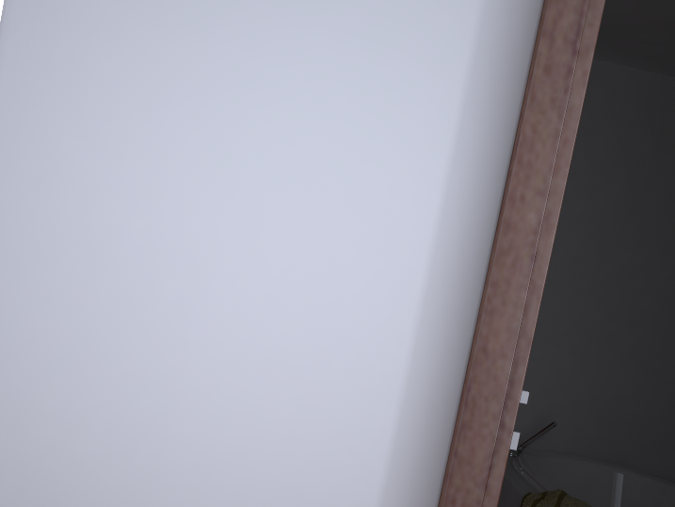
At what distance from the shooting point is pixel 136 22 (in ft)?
3.83

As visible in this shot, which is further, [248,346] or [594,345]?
[594,345]

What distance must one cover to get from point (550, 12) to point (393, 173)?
1.01 feet

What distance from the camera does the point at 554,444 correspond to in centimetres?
400

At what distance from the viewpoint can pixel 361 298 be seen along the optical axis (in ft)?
3.97

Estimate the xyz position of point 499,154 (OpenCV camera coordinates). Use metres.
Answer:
(0.23, -0.14, 1.22)

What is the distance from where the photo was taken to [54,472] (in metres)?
1.18

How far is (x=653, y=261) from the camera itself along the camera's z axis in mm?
4011

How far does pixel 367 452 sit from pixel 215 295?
0.32 meters

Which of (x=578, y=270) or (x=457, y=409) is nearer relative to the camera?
(x=457, y=409)

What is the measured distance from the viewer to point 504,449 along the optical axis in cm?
119

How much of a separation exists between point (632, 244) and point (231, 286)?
3.21 meters

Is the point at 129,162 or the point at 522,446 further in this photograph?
the point at 522,446

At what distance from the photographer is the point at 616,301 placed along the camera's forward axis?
3998 mm

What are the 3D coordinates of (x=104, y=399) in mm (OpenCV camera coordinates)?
(-332, 208, 1181)

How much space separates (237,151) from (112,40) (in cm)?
23

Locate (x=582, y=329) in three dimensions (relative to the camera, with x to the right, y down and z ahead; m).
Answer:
(1.17, 0.36, 3.99)

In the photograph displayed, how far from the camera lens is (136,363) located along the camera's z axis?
3.88 ft

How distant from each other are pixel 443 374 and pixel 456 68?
1.46 feet

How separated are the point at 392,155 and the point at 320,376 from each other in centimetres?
33

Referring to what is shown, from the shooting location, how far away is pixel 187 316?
1188mm
